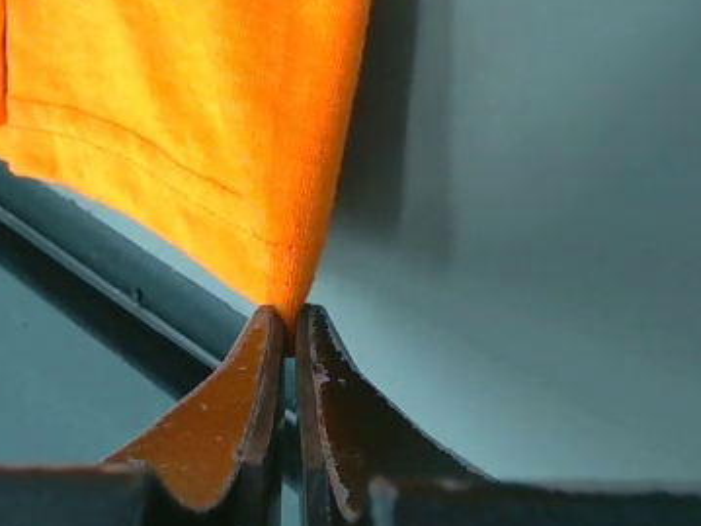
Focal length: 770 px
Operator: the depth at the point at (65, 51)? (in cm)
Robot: About 17.6 cm
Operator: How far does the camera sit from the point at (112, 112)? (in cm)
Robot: About 17.3 cm
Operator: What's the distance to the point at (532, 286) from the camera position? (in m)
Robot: About 0.140 m
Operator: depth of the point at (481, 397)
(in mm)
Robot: About 156 mm
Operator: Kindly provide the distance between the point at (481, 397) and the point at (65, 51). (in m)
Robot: About 0.123 m
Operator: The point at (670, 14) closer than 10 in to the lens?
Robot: Yes
